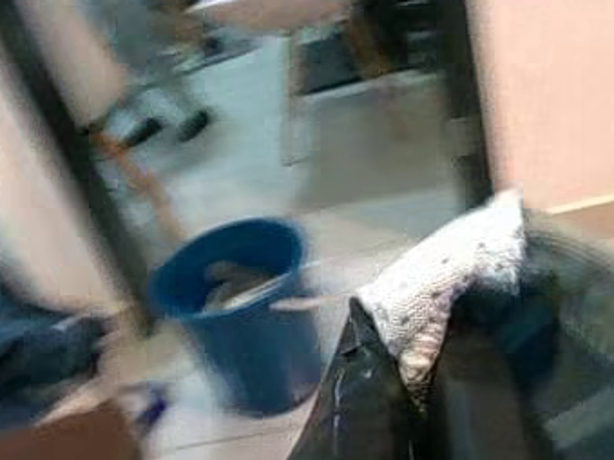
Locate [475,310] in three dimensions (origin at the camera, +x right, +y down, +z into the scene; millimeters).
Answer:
(21, 10, 92)

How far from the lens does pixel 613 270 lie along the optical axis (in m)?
0.100

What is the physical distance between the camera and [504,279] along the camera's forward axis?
0.091 metres

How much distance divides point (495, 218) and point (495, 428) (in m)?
0.036

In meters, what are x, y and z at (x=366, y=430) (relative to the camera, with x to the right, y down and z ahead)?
(0.006, 0.020, 0.074)

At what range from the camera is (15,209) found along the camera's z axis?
2.266ft

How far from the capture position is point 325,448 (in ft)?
0.243

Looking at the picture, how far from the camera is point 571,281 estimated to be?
0.100 meters

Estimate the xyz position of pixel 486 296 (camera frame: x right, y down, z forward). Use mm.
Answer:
(23, 8, 93)

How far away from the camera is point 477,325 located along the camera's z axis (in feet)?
0.296

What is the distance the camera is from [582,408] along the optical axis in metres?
0.104

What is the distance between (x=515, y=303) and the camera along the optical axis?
96 millimetres

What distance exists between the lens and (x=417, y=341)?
3.43 inches
